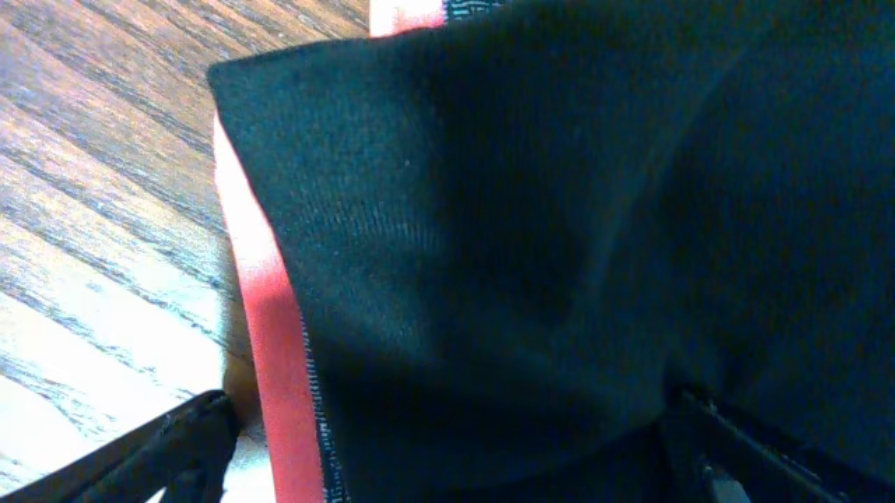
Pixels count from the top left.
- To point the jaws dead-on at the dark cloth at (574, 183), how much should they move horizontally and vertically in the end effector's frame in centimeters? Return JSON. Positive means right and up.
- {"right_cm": 2.6, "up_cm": 4.4}
